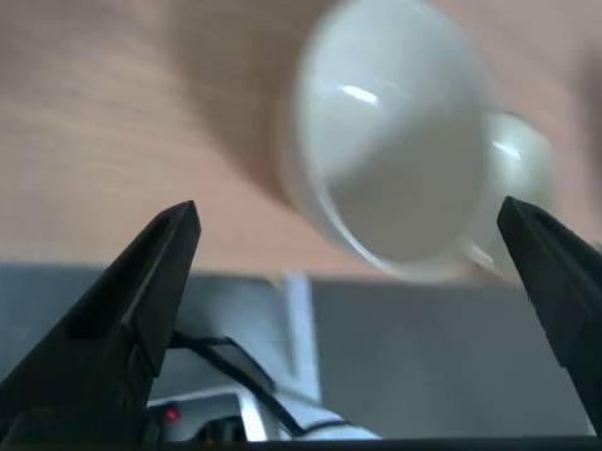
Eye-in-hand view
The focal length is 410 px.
1. Which one is less deep in the scene, the surface at column 83, row 41 or the surface at column 348, row 163?
the surface at column 83, row 41
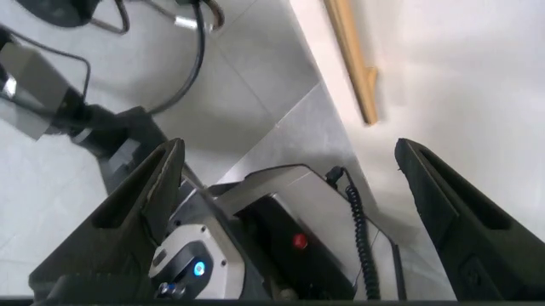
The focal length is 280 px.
2. Which one is less deep in the scene, the surface at column 130, row 138 or the surface at column 254, row 34?
the surface at column 130, row 138
